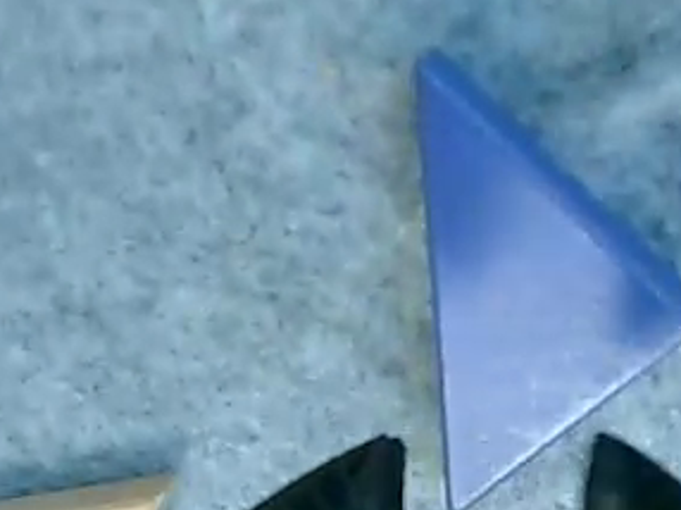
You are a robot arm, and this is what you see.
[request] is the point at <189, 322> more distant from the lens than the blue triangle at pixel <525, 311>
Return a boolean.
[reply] true
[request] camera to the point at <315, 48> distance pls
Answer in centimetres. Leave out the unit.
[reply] 14
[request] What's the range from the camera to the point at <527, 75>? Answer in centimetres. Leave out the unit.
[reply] 13
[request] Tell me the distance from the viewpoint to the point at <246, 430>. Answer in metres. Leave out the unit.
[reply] 0.17
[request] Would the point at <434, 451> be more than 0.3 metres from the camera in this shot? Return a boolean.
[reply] false
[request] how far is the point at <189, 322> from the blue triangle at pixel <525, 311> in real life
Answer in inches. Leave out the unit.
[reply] 2
